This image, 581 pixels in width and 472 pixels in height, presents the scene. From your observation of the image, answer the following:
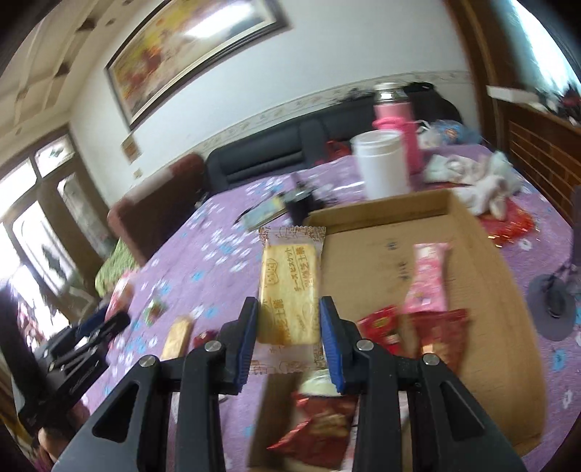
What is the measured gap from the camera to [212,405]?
0.167 ft

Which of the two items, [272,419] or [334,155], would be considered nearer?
[272,419]

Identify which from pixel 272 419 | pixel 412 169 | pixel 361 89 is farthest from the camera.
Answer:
pixel 361 89

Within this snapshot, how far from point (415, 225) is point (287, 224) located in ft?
0.733

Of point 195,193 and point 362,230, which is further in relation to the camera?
point 195,193

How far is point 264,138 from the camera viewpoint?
140.7 centimetres

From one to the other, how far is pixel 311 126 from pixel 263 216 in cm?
106.7

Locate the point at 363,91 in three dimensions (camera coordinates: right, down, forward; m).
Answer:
(0.495, -1.011, 1.167)

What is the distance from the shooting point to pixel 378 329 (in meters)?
0.163

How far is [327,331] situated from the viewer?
9.4 cm

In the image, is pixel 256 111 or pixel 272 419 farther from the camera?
pixel 256 111

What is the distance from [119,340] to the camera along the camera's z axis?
0.985ft

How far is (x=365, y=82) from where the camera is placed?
115.0 cm

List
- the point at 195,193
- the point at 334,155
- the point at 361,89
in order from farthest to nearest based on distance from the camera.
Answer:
1. the point at 195,193
2. the point at 361,89
3. the point at 334,155

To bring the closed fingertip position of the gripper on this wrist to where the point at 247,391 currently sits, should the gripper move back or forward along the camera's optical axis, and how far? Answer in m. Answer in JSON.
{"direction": "forward", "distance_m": 0.048}

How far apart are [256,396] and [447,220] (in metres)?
0.305

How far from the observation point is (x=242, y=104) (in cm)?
146.0

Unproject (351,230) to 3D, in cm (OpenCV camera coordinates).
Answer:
(8.8, -1.9, 30.4)

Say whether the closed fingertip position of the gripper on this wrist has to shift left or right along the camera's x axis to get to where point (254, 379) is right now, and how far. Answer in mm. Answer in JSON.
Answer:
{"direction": "left", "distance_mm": 34}

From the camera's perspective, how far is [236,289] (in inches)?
12.05

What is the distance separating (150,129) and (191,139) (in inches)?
21.89

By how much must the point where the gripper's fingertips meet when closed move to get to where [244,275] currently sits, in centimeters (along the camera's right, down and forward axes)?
(-6.6, 1.0, 19.5)

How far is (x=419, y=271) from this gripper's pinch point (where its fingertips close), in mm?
137

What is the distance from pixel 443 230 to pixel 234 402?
0.307 meters

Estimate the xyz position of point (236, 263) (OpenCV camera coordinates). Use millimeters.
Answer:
(-87, 31, 361)

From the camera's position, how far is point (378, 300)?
0.203m

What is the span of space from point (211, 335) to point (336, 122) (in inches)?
53.02
